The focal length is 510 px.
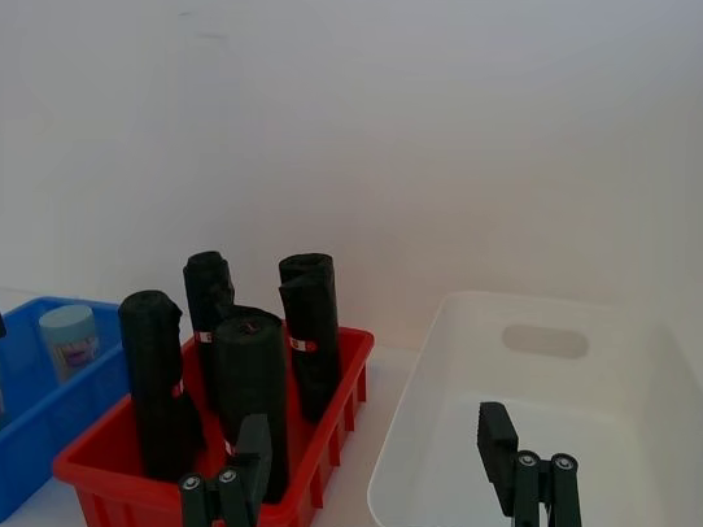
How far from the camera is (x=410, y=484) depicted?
387 mm

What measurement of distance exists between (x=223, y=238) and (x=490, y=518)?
0.434 m

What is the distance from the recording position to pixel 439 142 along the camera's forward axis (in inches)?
20.47

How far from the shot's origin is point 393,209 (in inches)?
22.10

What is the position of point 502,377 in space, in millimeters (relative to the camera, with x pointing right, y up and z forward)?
(150, -113, 503)

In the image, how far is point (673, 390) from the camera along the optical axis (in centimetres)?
37.8

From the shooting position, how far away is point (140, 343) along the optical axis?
366 mm

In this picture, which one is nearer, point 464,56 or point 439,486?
point 439,486

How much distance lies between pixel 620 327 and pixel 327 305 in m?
0.263

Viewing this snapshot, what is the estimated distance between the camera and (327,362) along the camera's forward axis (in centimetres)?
46.2

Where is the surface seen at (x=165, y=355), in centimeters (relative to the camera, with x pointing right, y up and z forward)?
(-13.6, -6.7, 37.6)

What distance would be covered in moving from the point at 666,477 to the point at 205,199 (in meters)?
0.540

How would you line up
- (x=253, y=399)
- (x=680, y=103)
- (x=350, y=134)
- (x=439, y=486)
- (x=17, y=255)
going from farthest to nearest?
1. (x=17, y=255)
2. (x=350, y=134)
3. (x=680, y=103)
4. (x=439, y=486)
5. (x=253, y=399)

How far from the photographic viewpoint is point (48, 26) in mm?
605

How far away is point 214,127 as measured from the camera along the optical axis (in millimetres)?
590

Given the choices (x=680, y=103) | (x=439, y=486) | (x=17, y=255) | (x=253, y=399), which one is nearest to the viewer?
(x=253, y=399)

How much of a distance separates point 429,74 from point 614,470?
0.392 meters

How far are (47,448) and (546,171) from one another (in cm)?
51.3

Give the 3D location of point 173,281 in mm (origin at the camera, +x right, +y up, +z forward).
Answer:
(-240, -24, 691)

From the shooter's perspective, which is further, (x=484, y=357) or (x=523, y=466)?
(x=484, y=357)

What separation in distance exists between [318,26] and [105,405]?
42.6 centimetres

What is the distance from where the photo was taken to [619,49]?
442 millimetres

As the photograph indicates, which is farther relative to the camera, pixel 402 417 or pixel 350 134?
pixel 350 134
